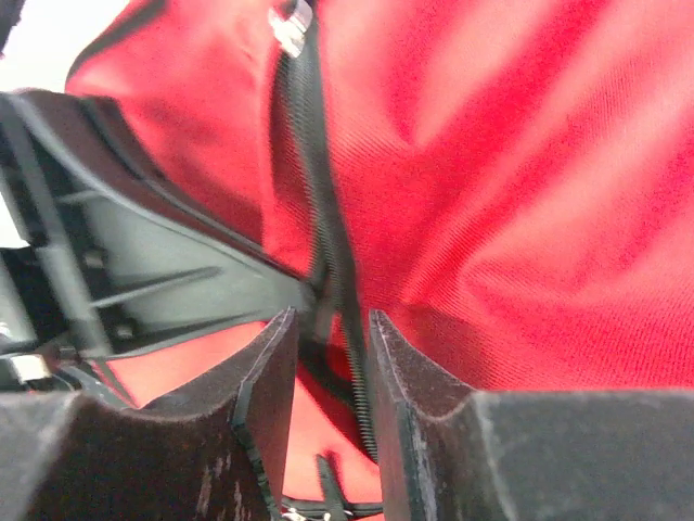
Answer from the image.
| Euclidean distance the spot at column 482, row 118 to the spot at column 152, row 455 (millimetres) | 143 |
| greater camera distance (the spot at column 513, row 126, the spot at column 339, row 366) | spot at column 339, row 366 |
| nearer the camera, the spot at column 326, row 474 or the spot at column 152, row 455 | spot at column 152, row 455 |
